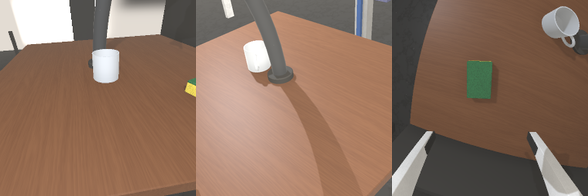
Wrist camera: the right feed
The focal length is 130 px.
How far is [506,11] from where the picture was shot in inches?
13.38

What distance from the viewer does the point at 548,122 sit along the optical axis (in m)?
0.462

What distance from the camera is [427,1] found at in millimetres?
1036

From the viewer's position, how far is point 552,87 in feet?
1.377

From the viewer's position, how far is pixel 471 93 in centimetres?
38.1

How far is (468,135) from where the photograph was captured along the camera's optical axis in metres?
0.468

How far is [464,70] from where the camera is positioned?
39.4 cm

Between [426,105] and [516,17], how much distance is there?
417 millimetres

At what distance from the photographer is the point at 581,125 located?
47.6 cm

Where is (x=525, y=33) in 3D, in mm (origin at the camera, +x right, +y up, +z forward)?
(109, 197, 363)

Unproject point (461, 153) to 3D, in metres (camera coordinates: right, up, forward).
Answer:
(-0.100, -0.201, 0.437)

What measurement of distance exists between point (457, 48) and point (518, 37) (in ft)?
0.610

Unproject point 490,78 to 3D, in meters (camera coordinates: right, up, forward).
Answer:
(0.001, 0.055, 0.369)

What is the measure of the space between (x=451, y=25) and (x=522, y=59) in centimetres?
24.0

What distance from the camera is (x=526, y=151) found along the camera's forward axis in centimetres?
50.3
